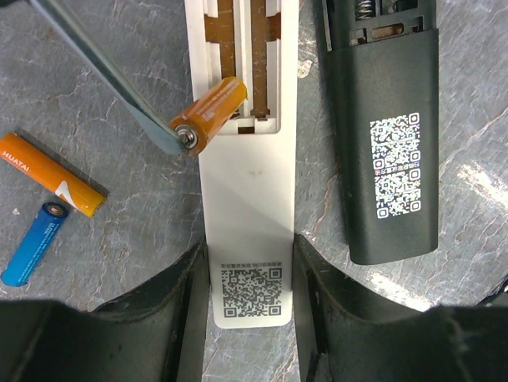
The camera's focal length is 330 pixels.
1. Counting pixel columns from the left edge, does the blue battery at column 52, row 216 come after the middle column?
No
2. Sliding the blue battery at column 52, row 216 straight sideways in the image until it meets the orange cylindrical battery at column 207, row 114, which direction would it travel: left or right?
Right
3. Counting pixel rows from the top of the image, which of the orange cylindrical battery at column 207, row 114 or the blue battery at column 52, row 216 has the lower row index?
The orange cylindrical battery
